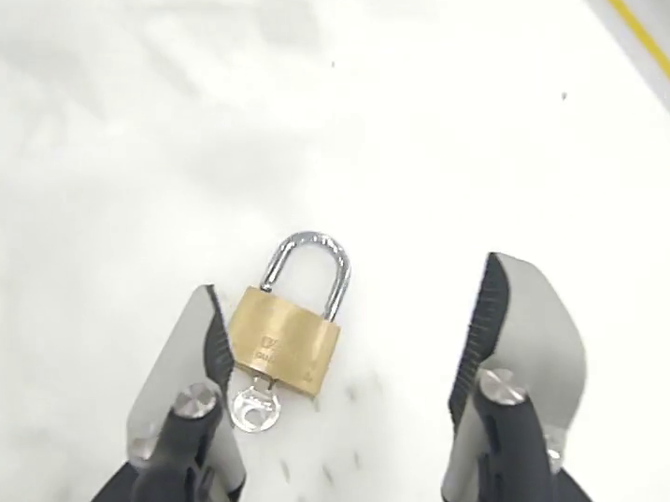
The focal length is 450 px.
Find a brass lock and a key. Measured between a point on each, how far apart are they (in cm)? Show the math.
Brass lock: pixel (285, 338), depth ≈ 19.1 cm
Key: pixel (255, 407), depth ≈ 19.1 cm
Gap across the image ≈ 3.2 cm
Depth gap = 19.1 − 19.1 = 0.0 cm
Straight-line distance = √(gap across the image² + depth gap²) = √(3.2² + 0.0²) = 3.2 cm
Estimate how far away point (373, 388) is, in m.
0.20
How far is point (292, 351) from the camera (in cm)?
19.0
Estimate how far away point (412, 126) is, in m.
0.27
